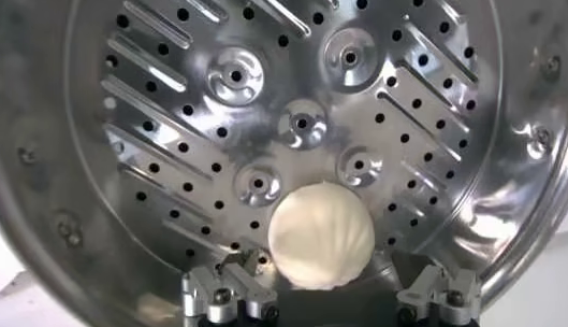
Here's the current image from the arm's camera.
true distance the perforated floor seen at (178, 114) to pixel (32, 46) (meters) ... 0.078
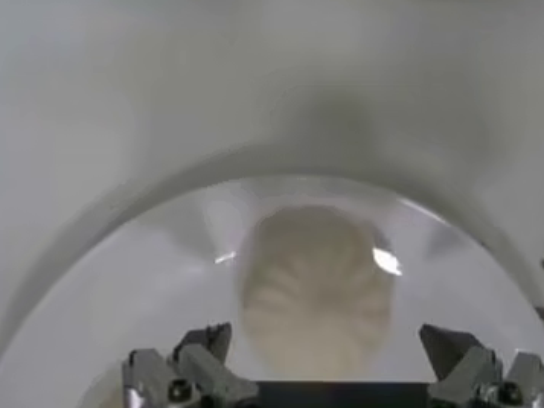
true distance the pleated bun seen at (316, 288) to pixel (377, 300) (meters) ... 0.033
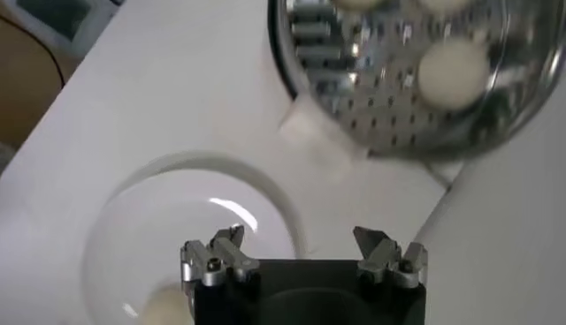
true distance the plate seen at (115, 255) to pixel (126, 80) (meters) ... 0.259
